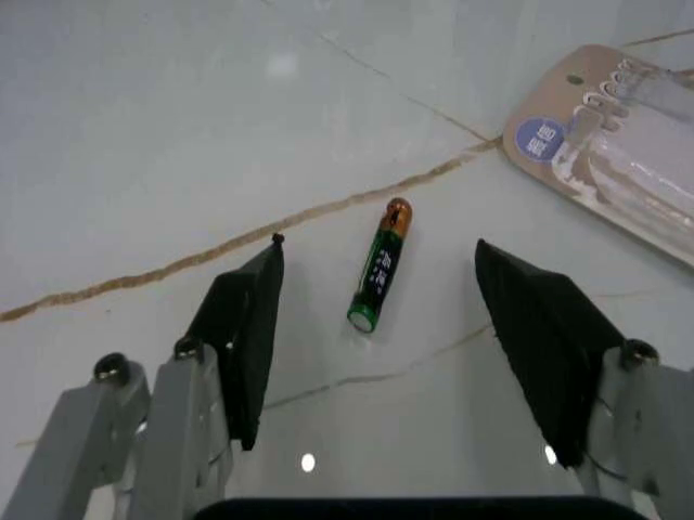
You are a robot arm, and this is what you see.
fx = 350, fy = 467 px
**Is it the surface at (608, 90) or the surface at (622, 228) that's farther from the camera? Answer in JSON.**
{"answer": "surface at (608, 90)"}

**Distance, the surface at (286, 426) to the surface at (351, 210)? Report lengths in cm. Answer in JSON.**
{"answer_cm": 6.9}

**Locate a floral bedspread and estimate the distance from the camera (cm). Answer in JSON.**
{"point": null, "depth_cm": null}

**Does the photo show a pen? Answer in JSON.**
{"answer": false}

**Length of the straight line joining the surface at (79, 313) and the small green battery located at (377, 276)? Report lengths in cm. Answer in JSON.**
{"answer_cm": 11.0}

